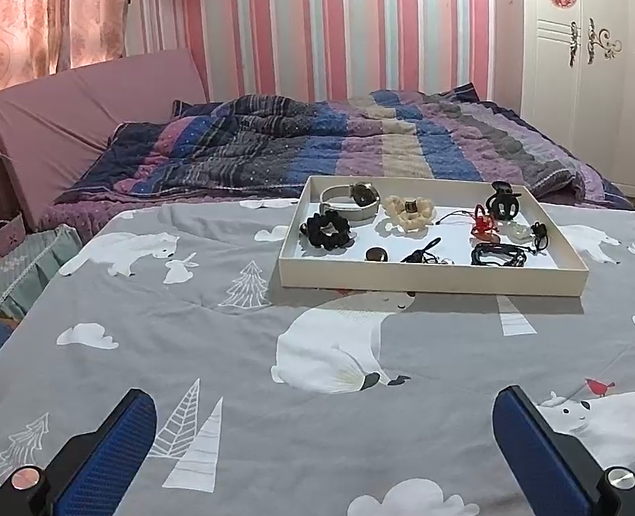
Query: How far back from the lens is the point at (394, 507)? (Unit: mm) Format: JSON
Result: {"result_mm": 214}
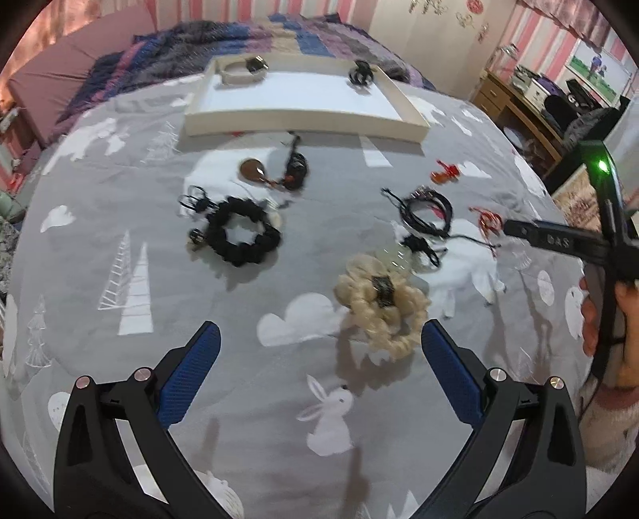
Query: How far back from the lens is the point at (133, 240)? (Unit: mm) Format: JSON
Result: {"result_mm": 180}
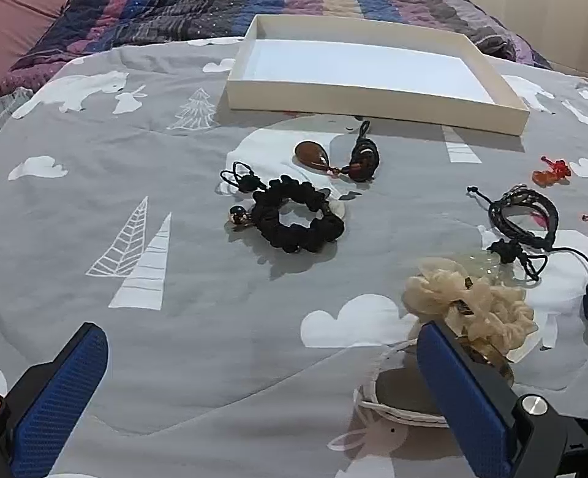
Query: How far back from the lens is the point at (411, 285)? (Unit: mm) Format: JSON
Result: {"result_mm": 214}
